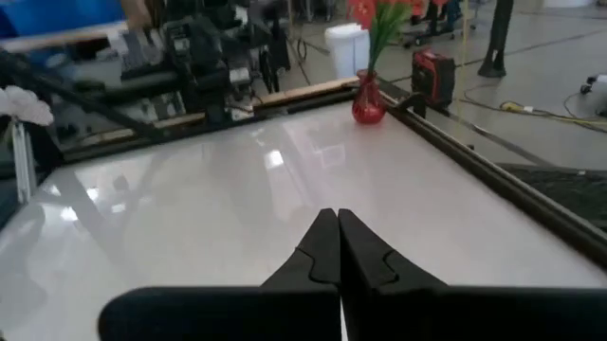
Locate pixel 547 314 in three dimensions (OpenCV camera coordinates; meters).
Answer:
(0.027, 0.016, 0.034)

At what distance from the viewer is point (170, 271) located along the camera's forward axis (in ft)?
1.24

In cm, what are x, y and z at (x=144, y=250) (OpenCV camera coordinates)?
(-22.4, 10.8, 41.5)

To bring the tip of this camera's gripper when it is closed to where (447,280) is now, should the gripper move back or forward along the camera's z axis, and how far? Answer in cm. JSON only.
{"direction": "forward", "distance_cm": 21.1}

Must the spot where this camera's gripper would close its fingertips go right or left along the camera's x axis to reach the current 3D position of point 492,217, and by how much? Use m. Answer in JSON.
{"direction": "right", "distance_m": 0.223}

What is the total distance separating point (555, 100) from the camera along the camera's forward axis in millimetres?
2811

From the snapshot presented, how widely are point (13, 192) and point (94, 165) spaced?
5.46 inches

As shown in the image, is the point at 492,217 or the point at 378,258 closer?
the point at 378,258

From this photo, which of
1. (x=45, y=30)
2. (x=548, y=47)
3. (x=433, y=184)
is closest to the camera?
(x=433, y=184)

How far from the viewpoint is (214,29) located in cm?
44.1

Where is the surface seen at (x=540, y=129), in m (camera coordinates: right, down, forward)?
(1.925, -0.349, 2.520)

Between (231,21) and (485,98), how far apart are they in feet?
10.61

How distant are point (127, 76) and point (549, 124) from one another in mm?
3073

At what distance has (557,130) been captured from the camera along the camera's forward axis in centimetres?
248.6

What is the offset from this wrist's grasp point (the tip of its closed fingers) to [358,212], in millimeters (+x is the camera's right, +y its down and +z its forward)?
(58, 39, 315)

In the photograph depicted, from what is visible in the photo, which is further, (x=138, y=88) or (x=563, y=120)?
(x=563, y=120)

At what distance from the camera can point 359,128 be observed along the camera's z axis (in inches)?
25.07

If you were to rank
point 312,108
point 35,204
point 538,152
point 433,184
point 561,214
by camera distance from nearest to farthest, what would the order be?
point 561,214 < point 433,184 < point 35,204 < point 312,108 < point 538,152

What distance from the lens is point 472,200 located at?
0.42m

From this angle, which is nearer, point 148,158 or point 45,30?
point 148,158

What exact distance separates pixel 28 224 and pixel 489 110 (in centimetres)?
333.6

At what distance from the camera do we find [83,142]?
70.9 cm

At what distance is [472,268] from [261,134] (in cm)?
47.9

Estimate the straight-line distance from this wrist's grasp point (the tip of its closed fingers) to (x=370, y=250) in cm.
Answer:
3.7

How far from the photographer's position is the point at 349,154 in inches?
21.78

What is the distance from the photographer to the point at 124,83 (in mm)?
982
